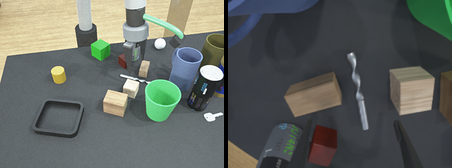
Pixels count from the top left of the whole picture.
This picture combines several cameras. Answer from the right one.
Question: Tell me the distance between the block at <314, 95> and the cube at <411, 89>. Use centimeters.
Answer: About 9.3cm.

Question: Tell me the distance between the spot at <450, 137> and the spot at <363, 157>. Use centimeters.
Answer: About 15.4cm.

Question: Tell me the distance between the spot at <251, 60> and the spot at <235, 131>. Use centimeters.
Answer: About 12.4cm.

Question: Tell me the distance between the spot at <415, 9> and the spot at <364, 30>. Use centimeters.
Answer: About 5.5cm.

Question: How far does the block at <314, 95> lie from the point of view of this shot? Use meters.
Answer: Looks like 0.153m.

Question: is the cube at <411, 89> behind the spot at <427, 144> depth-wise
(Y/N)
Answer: N.

